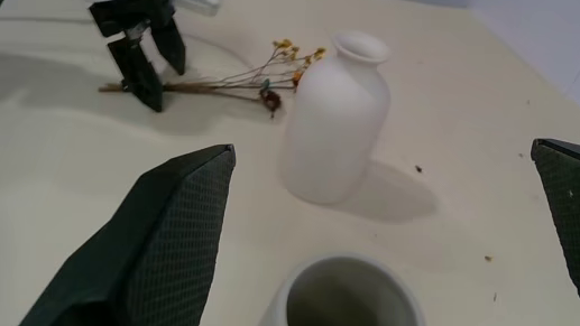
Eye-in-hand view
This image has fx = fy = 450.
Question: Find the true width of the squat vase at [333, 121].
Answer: Around 2.9in across.

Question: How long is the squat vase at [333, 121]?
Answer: 5.8in end to end.

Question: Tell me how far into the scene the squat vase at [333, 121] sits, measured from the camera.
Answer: Around 13.4in.

